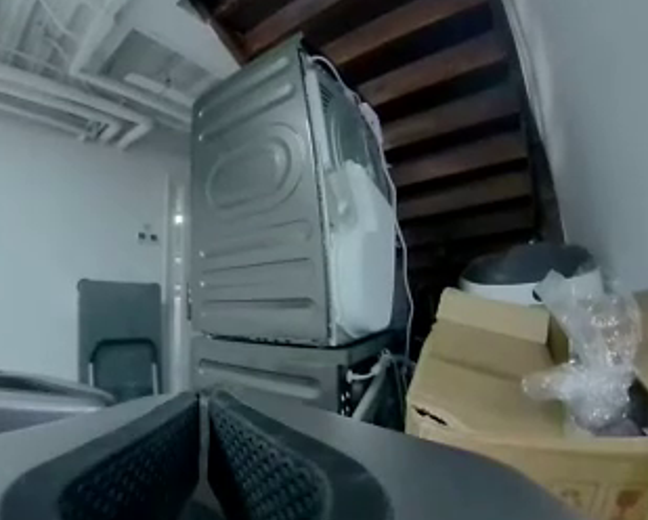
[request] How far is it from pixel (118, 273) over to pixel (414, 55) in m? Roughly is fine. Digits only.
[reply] 2.4
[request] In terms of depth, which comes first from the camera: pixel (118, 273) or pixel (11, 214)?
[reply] pixel (11, 214)
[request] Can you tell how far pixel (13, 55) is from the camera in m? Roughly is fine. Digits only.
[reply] 1.1
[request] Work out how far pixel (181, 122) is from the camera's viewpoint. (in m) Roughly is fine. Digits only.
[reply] 2.1
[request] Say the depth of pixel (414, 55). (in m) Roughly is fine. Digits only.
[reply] 1.6
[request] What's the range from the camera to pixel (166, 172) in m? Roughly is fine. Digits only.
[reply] 2.5
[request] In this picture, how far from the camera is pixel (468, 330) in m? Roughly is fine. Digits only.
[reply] 0.8
